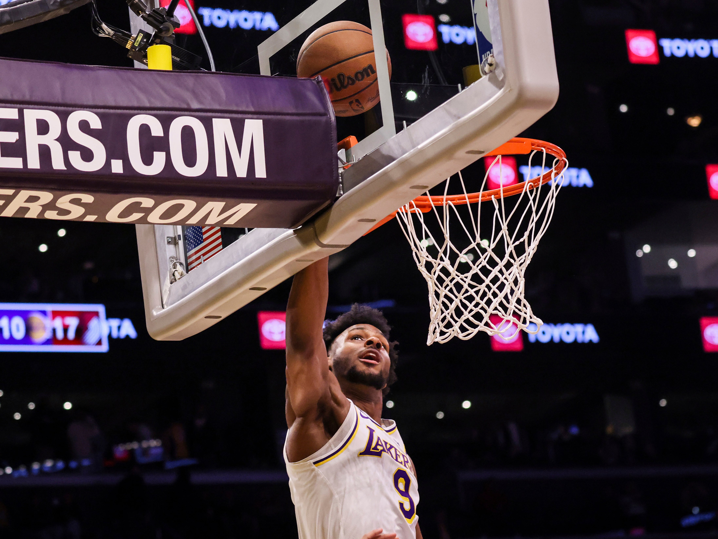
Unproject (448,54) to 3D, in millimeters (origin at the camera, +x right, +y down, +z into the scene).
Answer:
(208, -497, 5460)

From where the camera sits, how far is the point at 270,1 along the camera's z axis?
6521 mm

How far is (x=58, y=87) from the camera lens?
209 inches

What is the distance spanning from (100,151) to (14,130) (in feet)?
0.72

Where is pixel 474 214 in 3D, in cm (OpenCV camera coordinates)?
(89, -42, 1811)

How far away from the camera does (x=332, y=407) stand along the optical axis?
7792 millimetres

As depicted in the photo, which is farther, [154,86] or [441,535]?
[441,535]

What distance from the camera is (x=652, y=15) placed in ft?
128

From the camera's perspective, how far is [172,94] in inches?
217

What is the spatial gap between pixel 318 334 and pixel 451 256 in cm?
1309

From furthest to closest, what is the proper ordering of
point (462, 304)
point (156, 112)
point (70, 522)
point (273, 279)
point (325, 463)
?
point (70, 522), point (462, 304), point (325, 463), point (273, 279), point (156, 112)

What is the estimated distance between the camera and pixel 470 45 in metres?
5.42

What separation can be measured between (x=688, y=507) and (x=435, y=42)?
98.8ft

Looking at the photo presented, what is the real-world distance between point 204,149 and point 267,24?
1.11m

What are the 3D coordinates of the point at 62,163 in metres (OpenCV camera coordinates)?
(-0.66, -0.24, 5.26)

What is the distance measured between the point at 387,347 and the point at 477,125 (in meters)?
3.70

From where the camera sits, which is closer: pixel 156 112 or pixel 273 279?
pixel 156 112

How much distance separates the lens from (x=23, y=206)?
216 inches

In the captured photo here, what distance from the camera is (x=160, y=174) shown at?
5390mm

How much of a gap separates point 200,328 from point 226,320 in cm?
2680

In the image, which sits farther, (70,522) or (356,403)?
(70,522)

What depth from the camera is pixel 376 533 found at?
22.0 feet

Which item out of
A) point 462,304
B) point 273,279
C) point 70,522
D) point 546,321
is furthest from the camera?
point 546,321
